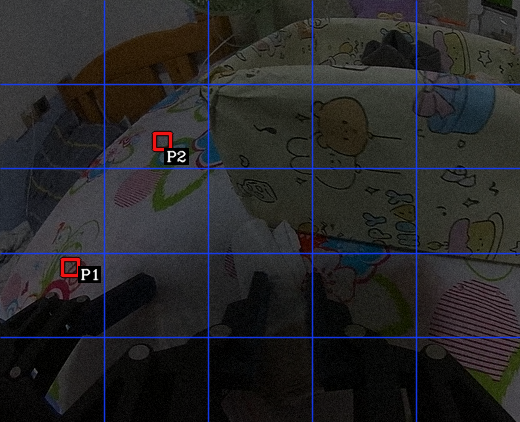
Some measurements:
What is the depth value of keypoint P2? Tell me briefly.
Looks like 29.5cm.
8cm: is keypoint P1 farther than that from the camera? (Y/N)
Y.
